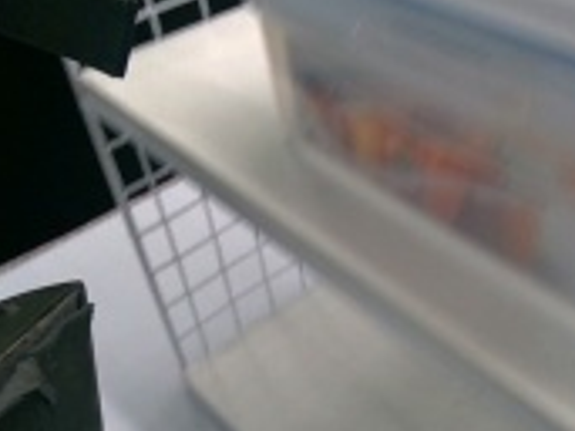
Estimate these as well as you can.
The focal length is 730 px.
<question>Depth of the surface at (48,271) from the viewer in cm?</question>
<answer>54.8</answer>
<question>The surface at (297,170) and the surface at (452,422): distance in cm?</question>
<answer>19.6</answer>
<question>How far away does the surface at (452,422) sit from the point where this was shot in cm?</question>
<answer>36.9</answer>
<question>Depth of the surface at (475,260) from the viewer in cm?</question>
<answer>19.0</answer>
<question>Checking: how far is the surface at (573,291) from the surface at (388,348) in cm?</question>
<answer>25.9</answer>
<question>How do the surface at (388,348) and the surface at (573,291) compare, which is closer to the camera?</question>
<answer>surface at (573,291)</answer>
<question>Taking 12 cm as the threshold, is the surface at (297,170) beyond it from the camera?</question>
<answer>Yes</answer>
